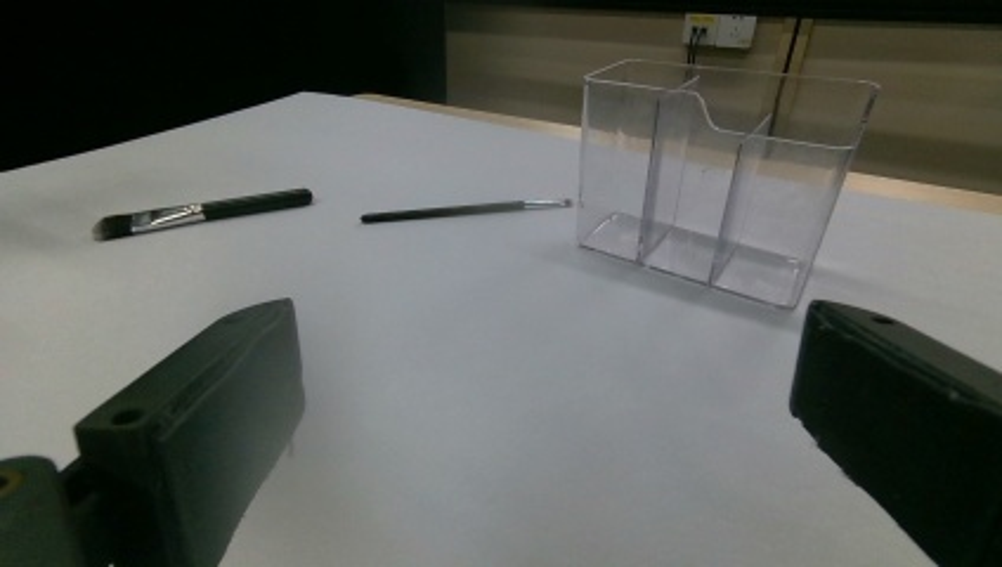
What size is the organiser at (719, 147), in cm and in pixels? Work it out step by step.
Real span: about 12.4 cm
Opposite edges: (580, 170), (837, 195)
Apparent span = sqrt((837 - 580)^2 + (195 - 170)^2) = 258 px
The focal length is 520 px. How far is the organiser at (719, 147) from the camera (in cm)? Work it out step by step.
Distance from the camera = focal length * real span / apparent span = 520 * 12.4 / 258 = 25.0 cm
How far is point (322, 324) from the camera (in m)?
0.26
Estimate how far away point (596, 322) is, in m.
0.26
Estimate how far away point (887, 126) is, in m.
1.21
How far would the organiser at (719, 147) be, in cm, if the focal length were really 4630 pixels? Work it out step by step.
Distance from the camera = focal length * real span / apparent span = 4630 * 12.4 / 258 = 222.5 cm
